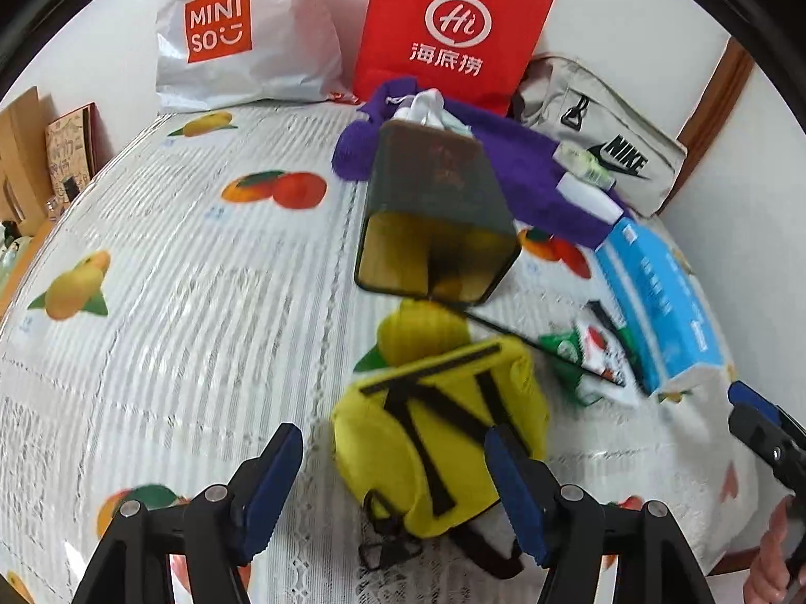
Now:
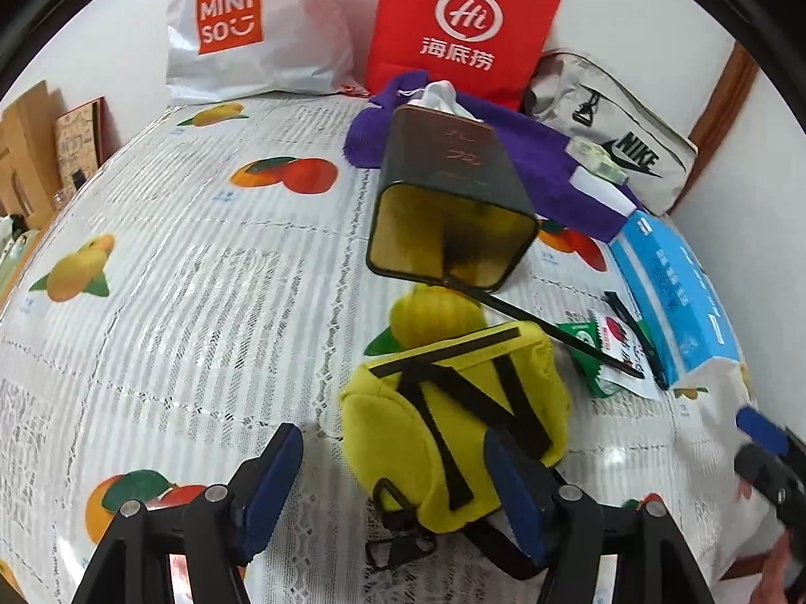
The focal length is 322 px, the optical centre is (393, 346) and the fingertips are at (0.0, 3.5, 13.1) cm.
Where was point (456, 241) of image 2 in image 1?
[441, 258]
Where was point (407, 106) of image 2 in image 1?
[394, 121]
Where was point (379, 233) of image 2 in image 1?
[367, 253]
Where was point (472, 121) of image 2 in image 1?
[458, 135]
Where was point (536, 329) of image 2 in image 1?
[517, 344]
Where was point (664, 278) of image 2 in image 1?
[648, 286]
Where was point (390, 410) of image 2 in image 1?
[377, 427]
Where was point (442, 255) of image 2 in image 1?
[427, 272]
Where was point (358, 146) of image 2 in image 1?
[347, 159]
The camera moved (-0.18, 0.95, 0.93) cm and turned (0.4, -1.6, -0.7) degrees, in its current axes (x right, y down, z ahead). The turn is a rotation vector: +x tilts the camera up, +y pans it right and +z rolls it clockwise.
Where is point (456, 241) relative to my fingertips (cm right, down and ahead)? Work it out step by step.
Match in image 1: (441, 258)
Lens distortion: too large to triangulate
Estimated depth ≈ 15.2 cm
Right of the camera ≈ 3.1 cm
Down from the camera ≈ -5.2 cm
Offset = (right, down, depth) − fingertips = (3.1, -5.2, 15.2) − (0.0, 3.5, 13.1) = (3.1, -8.7, 2.1) cm
Is that point where the fingertips would close? no
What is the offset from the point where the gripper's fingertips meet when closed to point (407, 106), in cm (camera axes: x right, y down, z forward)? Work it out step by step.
Match in image 1: (394, 121)
Lens distortion: too large to triangulate
Estimated depth ≈ 17.9 cm
Right of the camera ≈ 0.9 cm
Down from the camera ≈ -16.8 cm
Offset = (right, down, depth) − fingertips = (0.9, -16.8, 17.9) − (0.0, 3.5, 13.1) = (0.9, -20.3, 4.8) cm
Is that point where the fingertips would close? no
